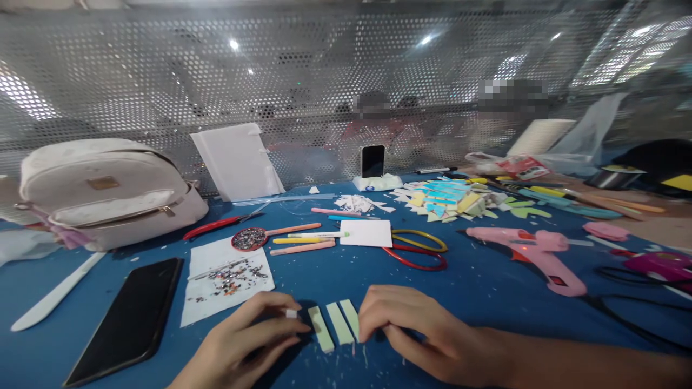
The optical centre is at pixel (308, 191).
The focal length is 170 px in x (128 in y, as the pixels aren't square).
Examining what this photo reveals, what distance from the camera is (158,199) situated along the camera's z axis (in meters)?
0.330

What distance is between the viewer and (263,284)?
264 mm

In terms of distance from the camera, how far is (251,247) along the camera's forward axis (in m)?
0.334

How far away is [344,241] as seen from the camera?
33.1cm

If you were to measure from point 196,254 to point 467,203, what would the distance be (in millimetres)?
571

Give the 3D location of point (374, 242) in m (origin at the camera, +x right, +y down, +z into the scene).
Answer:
(0.124, 0.126, 0.314)

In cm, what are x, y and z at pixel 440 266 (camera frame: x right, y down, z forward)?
(21.2, 16.1, 27.0)

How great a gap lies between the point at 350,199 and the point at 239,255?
0.311 meters

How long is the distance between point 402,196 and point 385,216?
11.8 cm

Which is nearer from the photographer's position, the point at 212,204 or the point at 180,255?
the point at 180,255

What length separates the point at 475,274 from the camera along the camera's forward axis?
0.842ft

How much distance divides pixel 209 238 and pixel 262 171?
0.255 meters

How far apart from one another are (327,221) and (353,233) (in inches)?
2.93

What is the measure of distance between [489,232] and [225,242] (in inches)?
18.83

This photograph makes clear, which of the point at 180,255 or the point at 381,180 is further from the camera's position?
the point at 381,180

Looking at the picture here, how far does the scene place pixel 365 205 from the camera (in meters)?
0.431

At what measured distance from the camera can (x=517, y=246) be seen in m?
0.249

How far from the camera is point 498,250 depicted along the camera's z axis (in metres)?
0.294

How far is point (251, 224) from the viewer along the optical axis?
400mm

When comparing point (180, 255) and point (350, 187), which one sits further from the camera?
point (350, 187)

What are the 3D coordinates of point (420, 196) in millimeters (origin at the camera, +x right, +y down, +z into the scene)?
(280, 16, 421)
